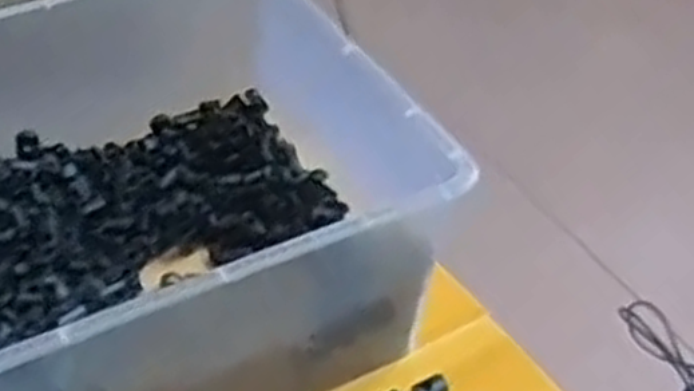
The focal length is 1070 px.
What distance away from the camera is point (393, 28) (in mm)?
2222

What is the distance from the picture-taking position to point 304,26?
2.290 ft

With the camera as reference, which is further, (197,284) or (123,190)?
(123,190)

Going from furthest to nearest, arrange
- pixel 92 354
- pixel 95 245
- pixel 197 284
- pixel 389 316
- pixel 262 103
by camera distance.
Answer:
pixel 262 103
pixel 95 245
pixel 389 316
pixel 92 354
pixel 197 284

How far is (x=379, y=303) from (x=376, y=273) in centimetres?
2.1

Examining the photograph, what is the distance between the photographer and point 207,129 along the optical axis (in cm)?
77.4

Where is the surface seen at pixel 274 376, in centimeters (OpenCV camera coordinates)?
(-4.0, 10.1, 60.4)

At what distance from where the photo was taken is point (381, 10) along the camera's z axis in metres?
2.189

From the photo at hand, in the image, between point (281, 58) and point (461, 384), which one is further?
point (281, 58)

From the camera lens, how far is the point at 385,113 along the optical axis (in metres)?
0.637

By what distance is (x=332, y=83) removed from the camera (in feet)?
2.241

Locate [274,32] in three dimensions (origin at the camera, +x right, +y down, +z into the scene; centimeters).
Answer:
(-4.9, -11.0, 73.3)

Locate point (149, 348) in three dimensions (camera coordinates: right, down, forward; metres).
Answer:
(-0.105, 0.082, 0.583)

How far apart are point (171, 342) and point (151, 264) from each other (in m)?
0.141

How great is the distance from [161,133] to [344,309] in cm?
21.6

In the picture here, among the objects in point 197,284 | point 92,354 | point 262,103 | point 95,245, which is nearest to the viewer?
point 197,284

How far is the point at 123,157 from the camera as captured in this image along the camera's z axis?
75.5 centimetres

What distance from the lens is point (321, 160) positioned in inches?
28.78

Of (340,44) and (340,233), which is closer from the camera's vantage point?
(340,233)

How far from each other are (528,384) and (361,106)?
195 mm

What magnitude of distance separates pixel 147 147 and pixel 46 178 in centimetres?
7.3

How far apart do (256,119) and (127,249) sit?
5.44 inches

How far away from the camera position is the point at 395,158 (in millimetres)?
644
